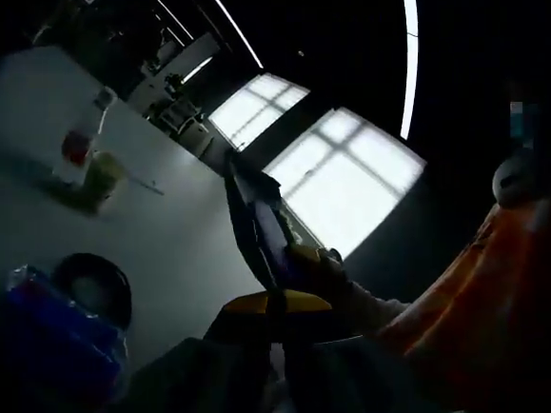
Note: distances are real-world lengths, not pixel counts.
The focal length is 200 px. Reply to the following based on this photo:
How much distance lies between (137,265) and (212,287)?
0.182 metres

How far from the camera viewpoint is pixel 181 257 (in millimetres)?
387

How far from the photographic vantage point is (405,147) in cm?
229.1

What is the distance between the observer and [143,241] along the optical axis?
31.6 centimetres

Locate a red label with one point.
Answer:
(83, 143)

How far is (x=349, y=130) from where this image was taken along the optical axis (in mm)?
2749

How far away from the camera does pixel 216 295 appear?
0.389 m

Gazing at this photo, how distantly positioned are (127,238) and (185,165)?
0.664 metres

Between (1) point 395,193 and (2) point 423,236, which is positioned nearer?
(2) point 423,236

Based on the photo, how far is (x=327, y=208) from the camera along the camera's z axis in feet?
8.142

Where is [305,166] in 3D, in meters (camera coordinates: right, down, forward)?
(0.435, -0.578, 2.825)

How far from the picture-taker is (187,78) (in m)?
4.396

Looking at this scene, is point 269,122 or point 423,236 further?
point 269,122

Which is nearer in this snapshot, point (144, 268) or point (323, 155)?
point (144, 268)

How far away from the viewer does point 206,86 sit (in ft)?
15.269

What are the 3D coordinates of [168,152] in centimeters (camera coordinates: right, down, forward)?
(-47.5, -23.7, 78.6)

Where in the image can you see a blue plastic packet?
[56,324]

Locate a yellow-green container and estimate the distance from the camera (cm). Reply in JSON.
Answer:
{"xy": [105, 174], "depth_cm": 22.0}

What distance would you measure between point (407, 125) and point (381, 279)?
1803mm

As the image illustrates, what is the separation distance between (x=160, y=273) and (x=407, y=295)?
231.3cm
